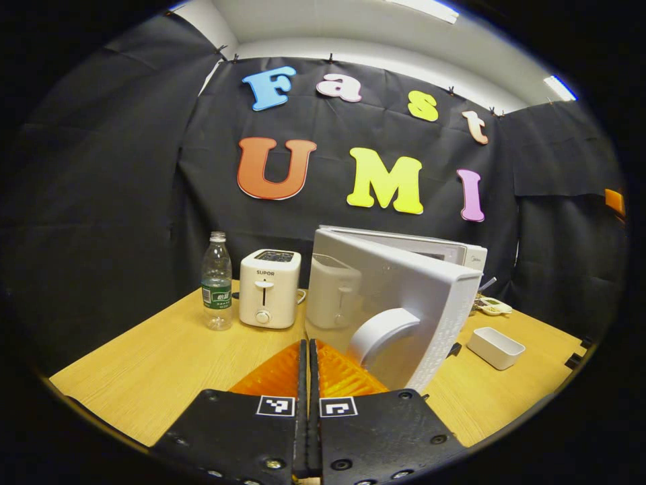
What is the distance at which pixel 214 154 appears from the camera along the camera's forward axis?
68.5 centimetres

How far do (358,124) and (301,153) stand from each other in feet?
1.01

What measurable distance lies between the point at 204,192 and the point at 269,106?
20.14 inches

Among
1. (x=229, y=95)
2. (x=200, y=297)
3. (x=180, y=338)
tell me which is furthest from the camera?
(x=229, y=95)

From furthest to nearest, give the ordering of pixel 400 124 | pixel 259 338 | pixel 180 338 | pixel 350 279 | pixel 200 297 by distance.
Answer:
pixel 400 124 → pixel 200 297 → pixel 259 338 → pixel 180 338 → pixel 350 279

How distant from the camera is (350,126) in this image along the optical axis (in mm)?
796

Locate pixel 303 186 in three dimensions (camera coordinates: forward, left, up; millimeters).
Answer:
(779, 73, 236)

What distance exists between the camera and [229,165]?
2.335 ft

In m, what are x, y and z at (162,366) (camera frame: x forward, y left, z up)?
(0.195, 0.231, -0.204)

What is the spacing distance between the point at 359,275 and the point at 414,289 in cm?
8.1

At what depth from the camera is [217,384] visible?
202mm

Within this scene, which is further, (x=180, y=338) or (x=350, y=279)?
(x=180, y=338)

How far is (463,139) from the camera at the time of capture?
83.7 centimetres

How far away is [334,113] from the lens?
783mm

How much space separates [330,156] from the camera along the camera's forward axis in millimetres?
792

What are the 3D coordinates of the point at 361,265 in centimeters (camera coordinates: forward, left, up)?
(20.6, -3.7, -2.5)

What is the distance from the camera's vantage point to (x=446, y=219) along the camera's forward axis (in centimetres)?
84.1

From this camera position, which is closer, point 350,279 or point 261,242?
point 350,279

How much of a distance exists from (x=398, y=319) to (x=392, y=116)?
1037 mm

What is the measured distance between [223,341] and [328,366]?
30.8 centimetres

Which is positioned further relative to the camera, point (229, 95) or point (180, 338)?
point (229, 95)

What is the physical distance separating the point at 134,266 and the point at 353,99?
117.1 centimetres

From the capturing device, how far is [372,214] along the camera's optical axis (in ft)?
2.71
